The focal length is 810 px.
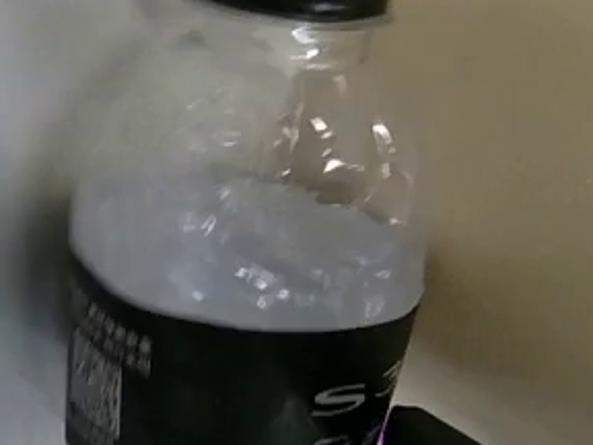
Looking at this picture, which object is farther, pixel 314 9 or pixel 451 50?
pixel 451 50

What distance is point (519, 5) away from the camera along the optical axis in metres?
0.15

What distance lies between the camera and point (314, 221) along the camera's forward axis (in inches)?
4.73

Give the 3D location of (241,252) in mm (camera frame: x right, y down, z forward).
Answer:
(-8, 4, 115)

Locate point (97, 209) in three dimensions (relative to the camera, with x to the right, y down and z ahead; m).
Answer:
(-0.030, -0.002, 0.121)

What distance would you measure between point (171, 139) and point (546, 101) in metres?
0.06

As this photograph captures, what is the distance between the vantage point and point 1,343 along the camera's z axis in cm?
15.7

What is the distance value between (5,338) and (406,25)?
0.325ft

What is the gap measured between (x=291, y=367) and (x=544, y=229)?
0.167ft

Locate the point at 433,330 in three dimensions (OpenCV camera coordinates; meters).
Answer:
(0.027, 0.022, 0.163)

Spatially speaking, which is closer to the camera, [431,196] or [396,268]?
[396,268]

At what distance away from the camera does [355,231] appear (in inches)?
4.85

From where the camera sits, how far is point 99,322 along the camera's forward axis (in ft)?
0.39

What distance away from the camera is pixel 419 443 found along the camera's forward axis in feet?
0.42

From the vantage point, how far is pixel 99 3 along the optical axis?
14.2cm

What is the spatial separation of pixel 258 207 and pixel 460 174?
0.05 metres

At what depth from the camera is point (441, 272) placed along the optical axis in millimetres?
157

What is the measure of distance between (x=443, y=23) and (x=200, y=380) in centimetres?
8.1

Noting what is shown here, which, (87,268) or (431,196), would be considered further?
(431,196)

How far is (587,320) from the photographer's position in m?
0.14

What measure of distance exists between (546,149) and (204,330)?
65mm
